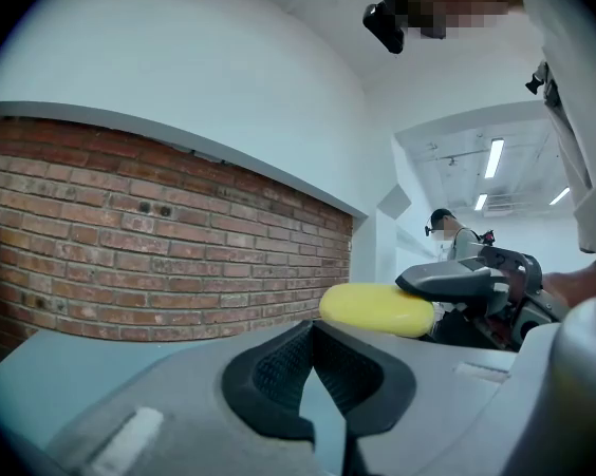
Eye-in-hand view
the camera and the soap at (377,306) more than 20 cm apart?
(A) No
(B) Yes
A
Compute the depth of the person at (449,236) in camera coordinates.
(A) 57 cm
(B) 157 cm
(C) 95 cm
C
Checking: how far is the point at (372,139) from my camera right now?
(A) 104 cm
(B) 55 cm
A
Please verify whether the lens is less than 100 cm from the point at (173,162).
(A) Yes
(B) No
A
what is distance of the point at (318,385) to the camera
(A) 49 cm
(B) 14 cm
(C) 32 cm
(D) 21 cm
C
